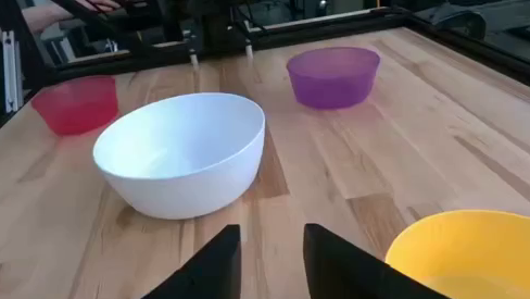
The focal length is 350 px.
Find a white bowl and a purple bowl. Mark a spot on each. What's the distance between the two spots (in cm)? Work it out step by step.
White bowl: at (179, 150), depth ≈ 38.6 cm
Purple bowl: at (329, 69), depth ≈ 48.3 cm
Difference across the image ≈ 22.3 cm
Depth difference = 48.3 - 38.6 = 9.7 cm
Distance = √(difference across the image² + depth difference²) = √(22.3² + 9.7²) = 24.3 cm
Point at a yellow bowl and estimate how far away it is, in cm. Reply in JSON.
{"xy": [499, 259], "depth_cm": 21.4}
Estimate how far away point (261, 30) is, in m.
0.735
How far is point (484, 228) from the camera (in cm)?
21.3
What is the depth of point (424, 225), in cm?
21.1
